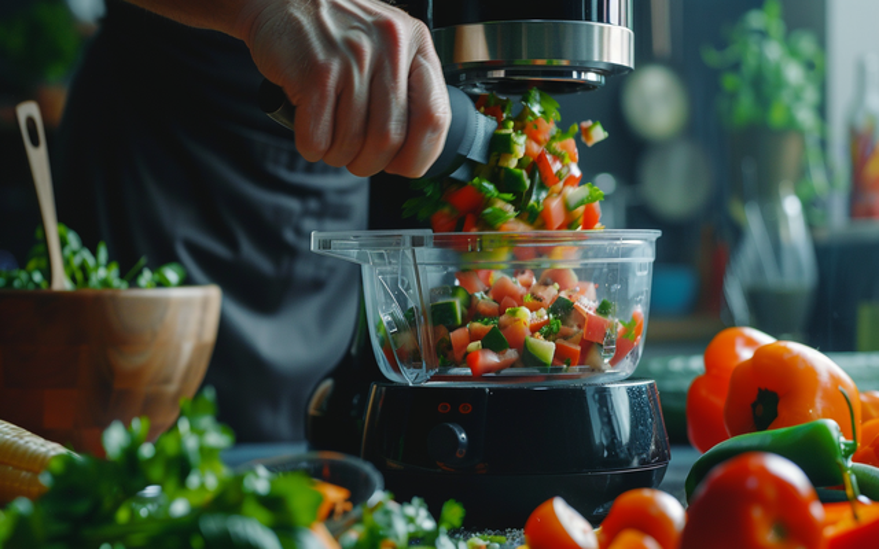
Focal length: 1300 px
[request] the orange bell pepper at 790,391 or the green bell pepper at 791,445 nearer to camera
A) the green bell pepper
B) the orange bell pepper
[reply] A)
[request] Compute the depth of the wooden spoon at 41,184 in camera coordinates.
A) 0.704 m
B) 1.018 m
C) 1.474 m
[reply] B)
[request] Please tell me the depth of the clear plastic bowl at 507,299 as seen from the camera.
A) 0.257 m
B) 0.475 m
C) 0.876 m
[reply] C)
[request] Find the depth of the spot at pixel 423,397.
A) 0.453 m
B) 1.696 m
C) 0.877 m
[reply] C)
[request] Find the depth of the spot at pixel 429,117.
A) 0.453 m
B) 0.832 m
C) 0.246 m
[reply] B)
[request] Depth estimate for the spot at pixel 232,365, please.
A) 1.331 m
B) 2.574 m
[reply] A)
